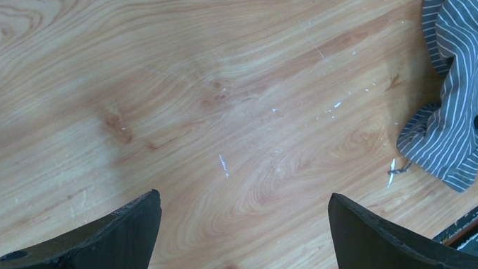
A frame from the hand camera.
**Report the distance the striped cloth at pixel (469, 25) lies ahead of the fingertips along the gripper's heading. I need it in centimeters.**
19.9 centimeters.

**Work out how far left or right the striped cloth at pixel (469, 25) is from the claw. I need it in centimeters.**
Right 21.0 centimeters.

